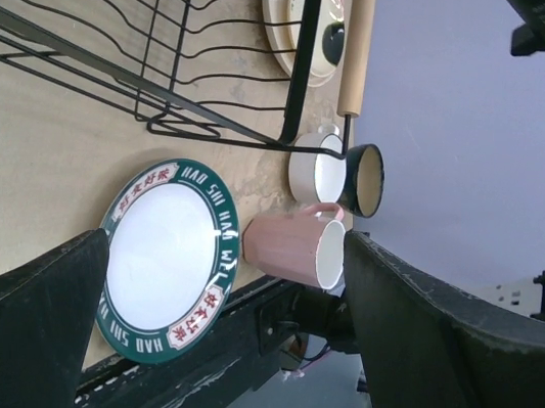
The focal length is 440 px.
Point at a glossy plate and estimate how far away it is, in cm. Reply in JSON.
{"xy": [169, 223], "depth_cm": 45.0}
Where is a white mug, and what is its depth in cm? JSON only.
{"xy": [317, 170], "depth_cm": 61.3}
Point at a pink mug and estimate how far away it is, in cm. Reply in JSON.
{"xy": [292, 243], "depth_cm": 51.2}
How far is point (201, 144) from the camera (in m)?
0.495
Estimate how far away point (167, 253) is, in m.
0.450
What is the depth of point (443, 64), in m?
0.784
